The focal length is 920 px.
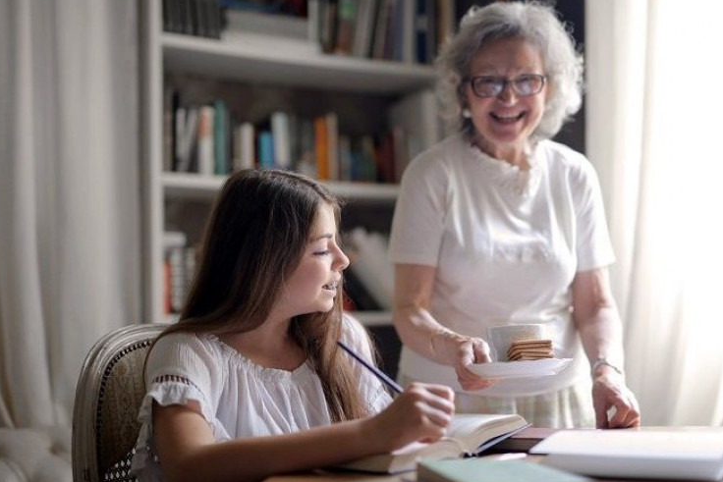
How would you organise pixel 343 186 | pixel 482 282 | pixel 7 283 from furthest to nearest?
1. pixel 343 186
2. pixel 7 283
3. pixel 482 282

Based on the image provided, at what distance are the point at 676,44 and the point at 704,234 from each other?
18.5 inches

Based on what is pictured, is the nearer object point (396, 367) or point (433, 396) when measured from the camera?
point (433, 396)

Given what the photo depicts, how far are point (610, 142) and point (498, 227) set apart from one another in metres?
0.68

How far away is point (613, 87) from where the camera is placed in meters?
2.42

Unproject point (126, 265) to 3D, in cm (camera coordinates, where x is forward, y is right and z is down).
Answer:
(270, -69, 7)

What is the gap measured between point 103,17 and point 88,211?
57 centimetres

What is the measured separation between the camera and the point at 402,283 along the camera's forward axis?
1873mm

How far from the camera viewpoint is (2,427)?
2.41 m

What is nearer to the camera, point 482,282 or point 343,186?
point 482,282

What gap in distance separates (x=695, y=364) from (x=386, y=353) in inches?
49.5

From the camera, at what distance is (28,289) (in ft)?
8.07

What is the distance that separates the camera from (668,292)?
2.27 meters

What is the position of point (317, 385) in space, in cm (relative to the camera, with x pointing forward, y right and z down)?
(144, -7, 23)

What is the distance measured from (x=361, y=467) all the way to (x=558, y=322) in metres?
0.89

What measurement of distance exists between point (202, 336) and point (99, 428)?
27 centimetres

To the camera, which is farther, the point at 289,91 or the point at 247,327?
the point at 289,91

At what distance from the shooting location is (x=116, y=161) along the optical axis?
271 cm

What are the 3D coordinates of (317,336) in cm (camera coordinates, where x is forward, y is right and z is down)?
(147, -7, 15)

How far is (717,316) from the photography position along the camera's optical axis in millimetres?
2156

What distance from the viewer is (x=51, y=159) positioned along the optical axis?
2581 mm

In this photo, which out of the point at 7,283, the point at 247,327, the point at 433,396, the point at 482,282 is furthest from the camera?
the point at 7,283

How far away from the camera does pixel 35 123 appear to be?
8.40 ft
